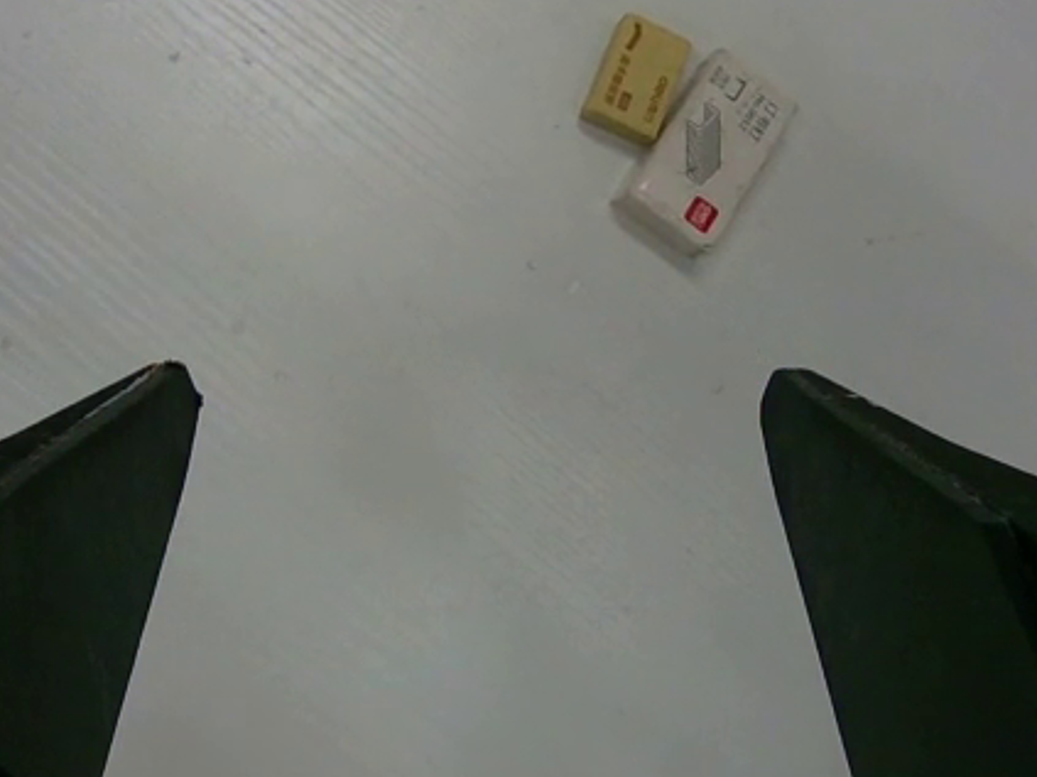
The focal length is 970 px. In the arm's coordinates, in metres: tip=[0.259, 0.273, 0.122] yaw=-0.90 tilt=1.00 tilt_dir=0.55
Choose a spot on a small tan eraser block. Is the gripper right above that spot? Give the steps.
Small tan eraser block: pixel (641, 67)
Spot straight below the gripper: (400, 388)
Gap right in the picture ≈ 0.067 m
Gap up in the picture ≈ 0.091 m
Picture right, in the arm's axes = (cos(yaw), sin(yaw)) = (cos(-0.90), sin(-0.90)) = (0.622, -0.783)
Picture up, in the arm's axes = (-sin(yaw), cos(yaw)) = (0.783, 0.622)
Move = gap right × picture right + gap up × picture up = 0.067 × (0.622, -0.783) + 0.091 × (0.783, 0.622) = (0.113, 0.004) m
New position = tip + move = (0.259, 0.273) + (0.113, 0.004) = (0.372, 0.277) m
Length of the move = √(0.113² + 0.004²) = 0.113 m
Lined up (within 0.02 m)? 0.113 ≥ 0.02, so no
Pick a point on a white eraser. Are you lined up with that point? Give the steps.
White eraser: pixel (685, 194)
Spot straight below the gripper: (400, 388)
Gap right in the picture ≈ 0.078 m
Gap up in the picture ≈ 0.054 m
Picture right, in the arm's axes = (cos(yaw), sin(yaw)) = (cos(-0.90), sin(-0.90)) = (0.622, -0.783)
Picture up, in the arm's axes = (-sin(yaw), cos(yaw)) = (0.783, 0.622)
Move = gap right × picture right + gap up × picture up = 0.078 × (0.622, -0.783) + 0.054 × (0.783, 0.622) = (0.091, -0.027) m
New position = tip + move = (0.259, 0.273) + (0.091, -0.027) = (0.350, 0.246) m
Length of the move = √(0.091² + (-0.027)²) = 0.095 m
Lined up (within 0.02 m)? 0.095 ≥ 0.02, so no
